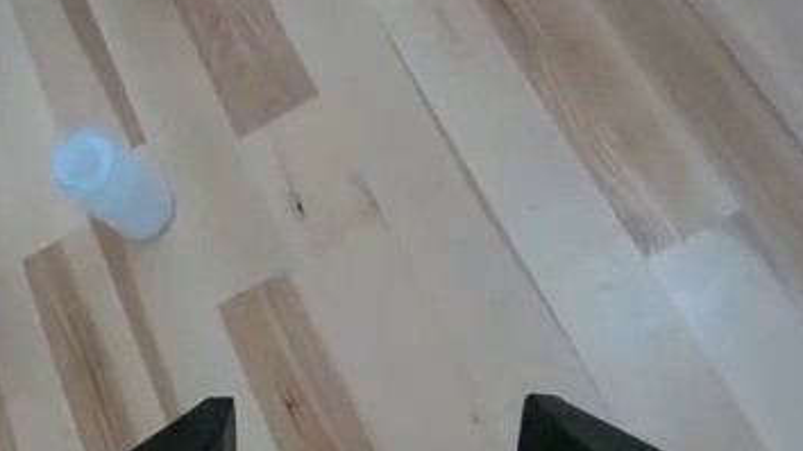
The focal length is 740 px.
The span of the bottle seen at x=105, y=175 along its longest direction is 63 millimetres.
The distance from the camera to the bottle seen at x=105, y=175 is 314 millimetres.
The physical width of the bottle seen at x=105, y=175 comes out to 32 millimetres.
